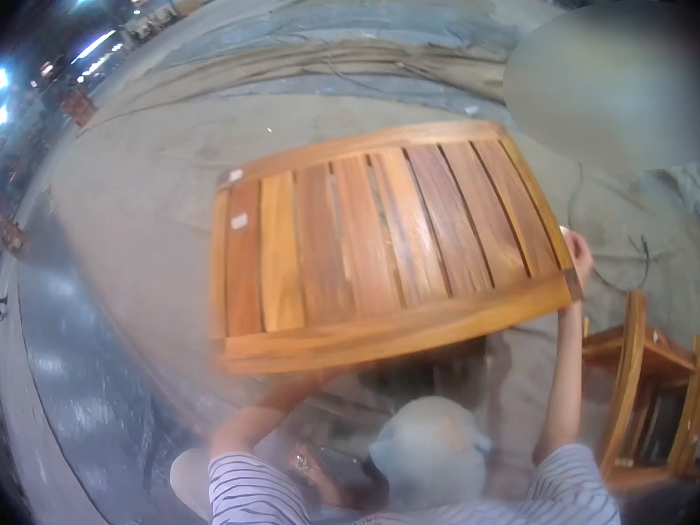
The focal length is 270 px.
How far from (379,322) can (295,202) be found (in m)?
0.18

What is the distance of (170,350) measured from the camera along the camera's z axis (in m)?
0.72

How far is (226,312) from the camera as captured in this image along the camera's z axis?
0.29 m

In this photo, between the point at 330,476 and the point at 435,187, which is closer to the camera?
the point at 435,187

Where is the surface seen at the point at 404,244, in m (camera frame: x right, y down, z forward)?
(0.060, -0.020, 0.293)

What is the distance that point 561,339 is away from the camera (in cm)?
30.4

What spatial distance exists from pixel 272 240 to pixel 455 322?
0.23 m

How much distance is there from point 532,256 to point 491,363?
0.47 metres

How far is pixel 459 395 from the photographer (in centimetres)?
59.9

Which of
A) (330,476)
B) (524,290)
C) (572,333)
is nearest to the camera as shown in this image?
(524,290)

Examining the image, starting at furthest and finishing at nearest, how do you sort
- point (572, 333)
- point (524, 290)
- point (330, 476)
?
point (330, 476) → point (572, 333) → point (524, 290)

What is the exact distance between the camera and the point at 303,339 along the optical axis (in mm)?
273

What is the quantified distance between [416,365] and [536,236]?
0.47 m

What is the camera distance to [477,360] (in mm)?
623

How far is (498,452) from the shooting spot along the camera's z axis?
1.626 ft

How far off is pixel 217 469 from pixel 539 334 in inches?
30.59

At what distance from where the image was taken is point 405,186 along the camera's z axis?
1.048 ft

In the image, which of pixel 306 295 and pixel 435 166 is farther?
pixel 435 166

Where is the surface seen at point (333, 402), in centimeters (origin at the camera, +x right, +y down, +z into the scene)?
(-4.4, 36.5, 63.6)

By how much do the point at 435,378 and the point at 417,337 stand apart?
0.46 meters

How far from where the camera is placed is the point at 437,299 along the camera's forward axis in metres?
0.27

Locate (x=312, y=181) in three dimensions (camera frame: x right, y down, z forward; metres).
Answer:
(-0.049, -0.106, 0.341)

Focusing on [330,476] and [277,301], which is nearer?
[277,301]
